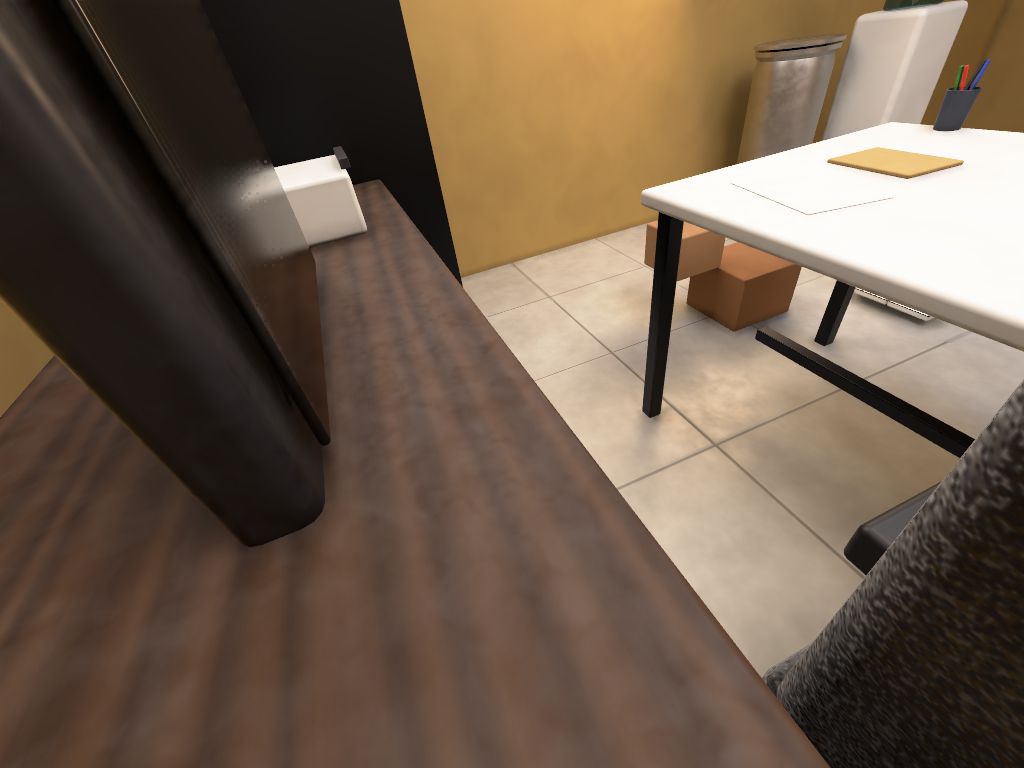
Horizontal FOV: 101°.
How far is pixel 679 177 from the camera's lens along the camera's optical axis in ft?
9.113

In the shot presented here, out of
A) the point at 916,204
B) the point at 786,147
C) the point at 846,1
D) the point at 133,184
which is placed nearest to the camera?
the point at 133,184

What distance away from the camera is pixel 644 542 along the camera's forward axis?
0.298 meters

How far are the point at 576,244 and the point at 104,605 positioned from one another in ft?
9.047

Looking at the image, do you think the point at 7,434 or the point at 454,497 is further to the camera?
the point at 7,434

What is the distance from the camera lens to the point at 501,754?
0.720ft

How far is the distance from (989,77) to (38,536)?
5.464 meters

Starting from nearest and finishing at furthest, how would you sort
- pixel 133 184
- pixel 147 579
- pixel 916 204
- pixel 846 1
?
pixel 133 184
pixel 147 579
pixel 916 204
pixel 846 1

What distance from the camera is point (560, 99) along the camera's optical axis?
224.7cm

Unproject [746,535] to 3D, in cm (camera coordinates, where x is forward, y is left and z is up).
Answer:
(111.6, -61.5, -39.7)

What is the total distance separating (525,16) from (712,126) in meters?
1.374

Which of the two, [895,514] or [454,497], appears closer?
[454,497]

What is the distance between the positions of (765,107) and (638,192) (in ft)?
2.459

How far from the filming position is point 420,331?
56.4 centimetres

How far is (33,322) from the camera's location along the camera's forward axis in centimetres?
20.8

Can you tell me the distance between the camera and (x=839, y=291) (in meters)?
1.527

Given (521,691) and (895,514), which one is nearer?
(521,691)

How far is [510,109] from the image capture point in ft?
7.163

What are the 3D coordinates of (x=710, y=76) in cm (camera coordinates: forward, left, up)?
(248.4, -115.8, 179.4)

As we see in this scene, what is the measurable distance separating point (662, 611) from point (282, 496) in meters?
0.277

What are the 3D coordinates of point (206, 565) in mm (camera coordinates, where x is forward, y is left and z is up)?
(330, 236, -140)

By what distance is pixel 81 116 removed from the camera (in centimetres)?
20.0

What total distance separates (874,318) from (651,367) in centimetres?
114.1
